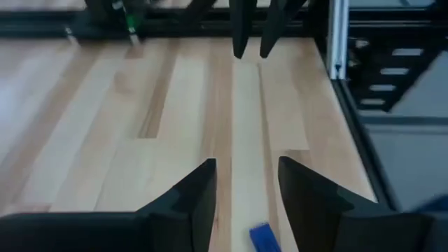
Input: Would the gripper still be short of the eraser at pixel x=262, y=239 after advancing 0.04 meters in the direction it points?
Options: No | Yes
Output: Yes
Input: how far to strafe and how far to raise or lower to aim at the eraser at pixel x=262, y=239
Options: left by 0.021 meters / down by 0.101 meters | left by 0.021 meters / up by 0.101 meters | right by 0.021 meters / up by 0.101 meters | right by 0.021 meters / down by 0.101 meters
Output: right by 0.021 meters / down by 0.101 meters
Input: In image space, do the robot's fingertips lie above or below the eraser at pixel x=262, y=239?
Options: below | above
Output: above
